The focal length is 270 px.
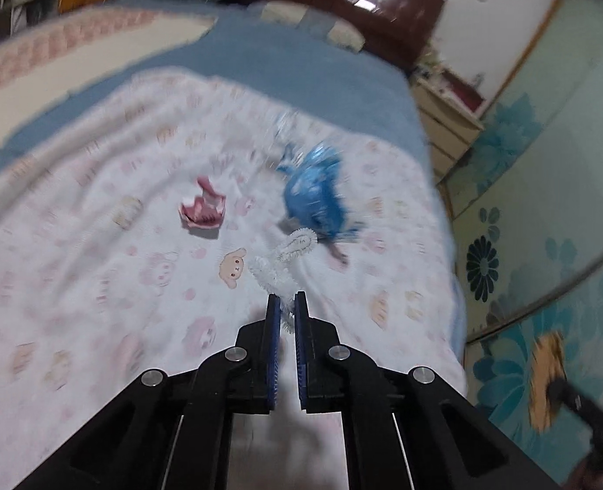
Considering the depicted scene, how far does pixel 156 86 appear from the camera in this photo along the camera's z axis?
1.063 ft

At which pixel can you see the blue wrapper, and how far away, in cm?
(313, 196), 23.0 cm

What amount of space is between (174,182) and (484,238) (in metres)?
1.250

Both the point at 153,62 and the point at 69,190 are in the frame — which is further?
the point at 153,62

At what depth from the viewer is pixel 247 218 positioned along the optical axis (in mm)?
255

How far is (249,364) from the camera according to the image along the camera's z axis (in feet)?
0.249

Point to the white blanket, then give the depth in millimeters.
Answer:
[66,290], 145 millimeters

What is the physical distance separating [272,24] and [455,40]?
1138mm

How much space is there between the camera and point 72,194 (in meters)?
0.188

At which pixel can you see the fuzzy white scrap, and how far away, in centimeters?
[281, 259], 18.1 centimeters

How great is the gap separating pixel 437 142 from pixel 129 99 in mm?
1531

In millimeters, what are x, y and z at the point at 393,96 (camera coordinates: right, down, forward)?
(294, -455, 707)

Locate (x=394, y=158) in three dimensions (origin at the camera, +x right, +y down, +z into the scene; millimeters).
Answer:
(161, -146, 423)

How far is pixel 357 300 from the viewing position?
0.232 meters

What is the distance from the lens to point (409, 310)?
0.242m

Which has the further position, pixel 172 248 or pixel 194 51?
pixel 194 51

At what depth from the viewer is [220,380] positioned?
0.066 meters

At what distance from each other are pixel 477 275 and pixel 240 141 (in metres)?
1.107

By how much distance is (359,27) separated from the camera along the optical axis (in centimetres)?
110.2

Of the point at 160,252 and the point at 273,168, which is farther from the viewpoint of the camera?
the point at 273,168
